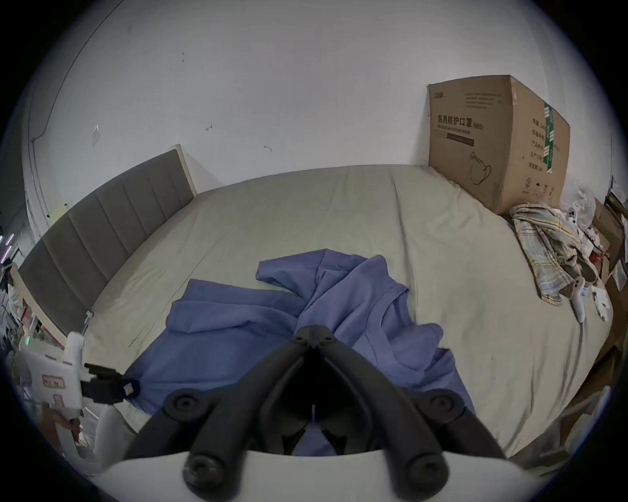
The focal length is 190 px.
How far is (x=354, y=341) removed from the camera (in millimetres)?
209

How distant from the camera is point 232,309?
0.283m

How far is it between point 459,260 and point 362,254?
0.211 metres

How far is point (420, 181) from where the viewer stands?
2.177ft

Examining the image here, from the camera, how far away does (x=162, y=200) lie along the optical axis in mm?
772

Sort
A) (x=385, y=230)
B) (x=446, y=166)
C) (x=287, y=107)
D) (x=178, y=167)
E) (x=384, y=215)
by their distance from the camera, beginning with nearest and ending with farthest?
(x=385, y=230) → (x=384, y=215) → (x=446, y=166) → (x=287, y=107) → (x=178, y=167)

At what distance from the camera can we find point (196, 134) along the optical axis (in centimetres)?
83.5

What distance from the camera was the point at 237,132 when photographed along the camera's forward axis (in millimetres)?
851

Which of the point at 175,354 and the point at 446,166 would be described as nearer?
the point at 175,354

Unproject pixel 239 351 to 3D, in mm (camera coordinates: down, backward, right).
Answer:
(144, -228, -106)

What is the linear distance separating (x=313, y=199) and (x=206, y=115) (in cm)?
89.2

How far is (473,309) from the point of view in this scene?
220mm

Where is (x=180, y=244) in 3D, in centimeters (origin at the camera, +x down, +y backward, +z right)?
(-2.2, -52.1, -44.7)

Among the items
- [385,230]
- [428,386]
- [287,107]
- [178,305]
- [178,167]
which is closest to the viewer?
[428,386]

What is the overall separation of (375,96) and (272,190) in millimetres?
729

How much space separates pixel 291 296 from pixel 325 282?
0.065 m

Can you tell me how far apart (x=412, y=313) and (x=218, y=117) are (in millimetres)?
1223

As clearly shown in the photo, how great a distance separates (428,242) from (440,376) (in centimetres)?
29.0

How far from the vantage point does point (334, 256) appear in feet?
1.186

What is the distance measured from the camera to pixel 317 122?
2.690 feet

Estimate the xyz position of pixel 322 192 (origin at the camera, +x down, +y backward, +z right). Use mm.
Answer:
(-212, -652, 33)

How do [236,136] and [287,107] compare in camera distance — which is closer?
[287,107]

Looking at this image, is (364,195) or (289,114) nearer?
(364,195)
